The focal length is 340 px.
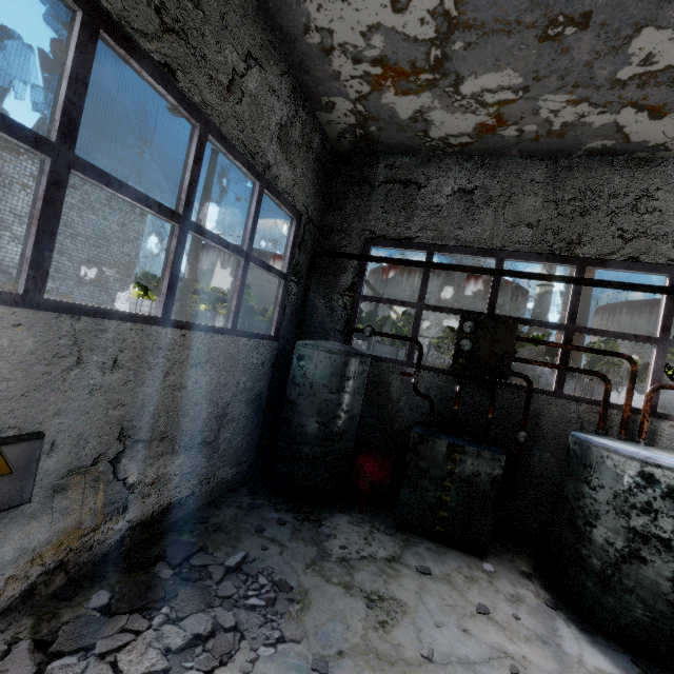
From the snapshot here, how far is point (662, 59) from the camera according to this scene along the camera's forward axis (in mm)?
4059

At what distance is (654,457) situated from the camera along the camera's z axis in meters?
4.25

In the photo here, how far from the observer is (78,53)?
8.66 feet

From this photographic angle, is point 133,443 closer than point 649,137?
Yes

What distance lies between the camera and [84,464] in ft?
10.7

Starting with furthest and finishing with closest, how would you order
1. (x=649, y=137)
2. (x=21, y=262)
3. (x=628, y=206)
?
(x=628, y=206)
(x=649, y=137)
(x=21, y=262)

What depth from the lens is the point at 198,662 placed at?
275 cm

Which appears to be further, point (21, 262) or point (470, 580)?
point (470, 580)

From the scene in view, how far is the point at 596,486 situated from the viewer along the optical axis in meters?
4.33

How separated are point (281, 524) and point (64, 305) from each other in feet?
13.1

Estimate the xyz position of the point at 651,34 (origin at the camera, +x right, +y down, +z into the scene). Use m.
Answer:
(3.55, -3.42, 3.80)

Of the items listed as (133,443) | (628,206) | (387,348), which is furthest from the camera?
(387,348)

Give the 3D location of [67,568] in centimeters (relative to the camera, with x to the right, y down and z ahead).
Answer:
(-262, 225, 328)

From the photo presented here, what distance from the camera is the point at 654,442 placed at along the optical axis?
538 cm

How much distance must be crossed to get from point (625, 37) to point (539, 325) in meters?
3.92

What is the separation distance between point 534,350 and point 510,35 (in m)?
39.3

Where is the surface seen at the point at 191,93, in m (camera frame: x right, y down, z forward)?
(-1.57, -2.62, 3.63)

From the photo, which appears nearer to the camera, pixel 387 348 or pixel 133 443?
pixel 133 443

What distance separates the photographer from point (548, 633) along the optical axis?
3.87 metres

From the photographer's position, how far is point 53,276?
23578 mm

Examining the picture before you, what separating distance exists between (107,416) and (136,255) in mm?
30956

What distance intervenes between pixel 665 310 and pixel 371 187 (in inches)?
221

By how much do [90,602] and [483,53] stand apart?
759 centimetres
